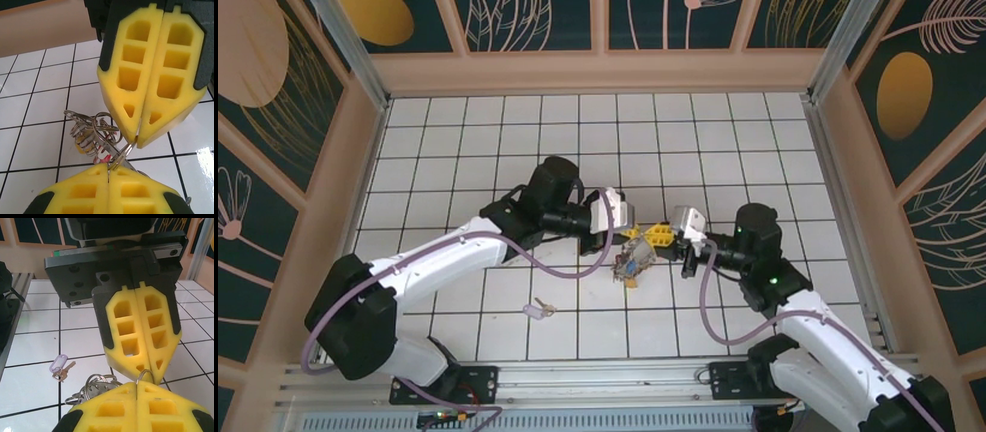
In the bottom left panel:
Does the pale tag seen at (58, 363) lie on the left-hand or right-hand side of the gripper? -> From what I can see, left.
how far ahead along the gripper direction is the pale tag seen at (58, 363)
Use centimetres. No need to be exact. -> Looks like 22 centimetres.
